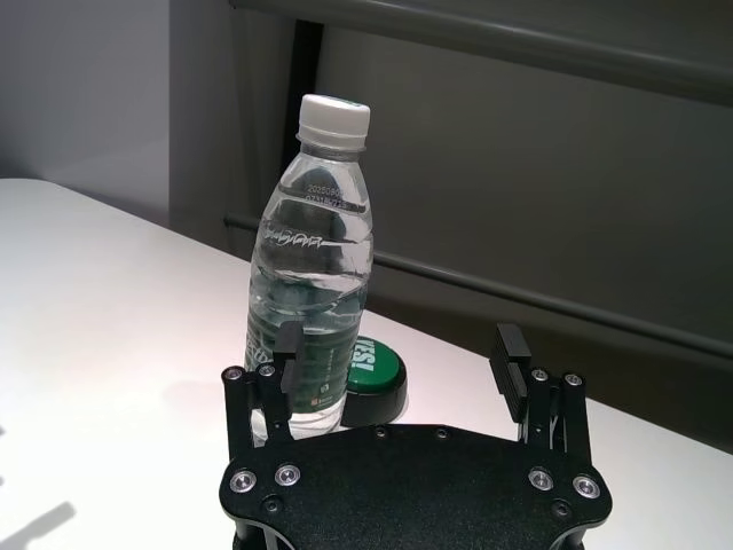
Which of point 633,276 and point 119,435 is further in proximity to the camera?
point 633,276

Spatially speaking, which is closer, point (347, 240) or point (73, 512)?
point (347, 240)

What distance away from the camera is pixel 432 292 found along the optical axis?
0.950 m

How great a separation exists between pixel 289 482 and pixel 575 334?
912 millimetres

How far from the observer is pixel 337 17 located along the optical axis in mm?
592

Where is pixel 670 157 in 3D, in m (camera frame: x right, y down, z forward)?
(0.494, -0.200, 0.733)

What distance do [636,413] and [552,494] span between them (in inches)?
39.55

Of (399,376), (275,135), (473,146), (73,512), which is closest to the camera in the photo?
(73,512)

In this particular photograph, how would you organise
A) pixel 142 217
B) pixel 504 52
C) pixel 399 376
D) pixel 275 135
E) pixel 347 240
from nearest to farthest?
pixel 347 240, pixel 399 376, pixel 504 52, pixel 142 217, pixel 275 135

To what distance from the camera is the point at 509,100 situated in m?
0.761

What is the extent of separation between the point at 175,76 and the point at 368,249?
1.483 feet

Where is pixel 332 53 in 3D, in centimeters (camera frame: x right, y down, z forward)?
(-6.6, -40.8, 80.8)

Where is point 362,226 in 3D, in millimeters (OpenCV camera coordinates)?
(-3, -25, 208)

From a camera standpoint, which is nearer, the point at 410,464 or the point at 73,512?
the point at 410,464

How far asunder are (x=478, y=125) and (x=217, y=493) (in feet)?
2.349

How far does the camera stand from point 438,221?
87.7cm

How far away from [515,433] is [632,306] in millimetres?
624

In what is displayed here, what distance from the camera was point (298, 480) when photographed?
0.327 ft

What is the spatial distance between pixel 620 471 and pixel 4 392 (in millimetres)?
439

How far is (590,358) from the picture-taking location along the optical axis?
0.912m

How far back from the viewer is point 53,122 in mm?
588

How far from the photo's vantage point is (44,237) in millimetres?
489

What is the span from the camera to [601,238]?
811 millimetres
